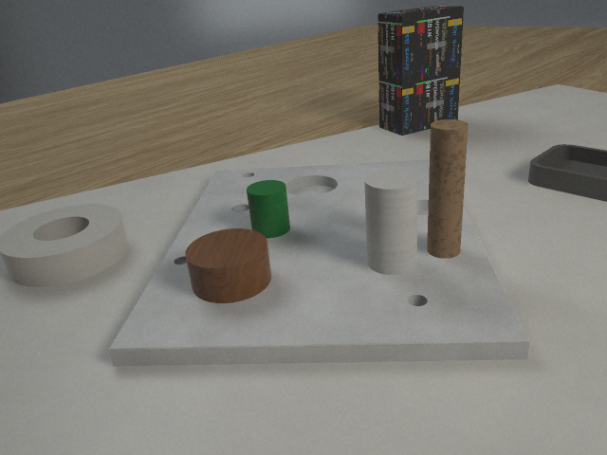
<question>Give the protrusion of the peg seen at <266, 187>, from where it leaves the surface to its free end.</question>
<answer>Roughly 2.7 centimetres</answer>
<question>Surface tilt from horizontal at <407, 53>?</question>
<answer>Roughly 90 degrees</answer>
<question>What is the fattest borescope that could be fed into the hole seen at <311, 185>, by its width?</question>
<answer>Roughly 3.8 centimetres</answer>
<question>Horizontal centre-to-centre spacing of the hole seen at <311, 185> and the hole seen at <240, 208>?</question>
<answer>Roughly 5.6 centimetres</answer>
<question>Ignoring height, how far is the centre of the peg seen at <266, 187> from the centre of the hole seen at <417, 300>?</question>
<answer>Roughly 10.9 centimetres</answer>
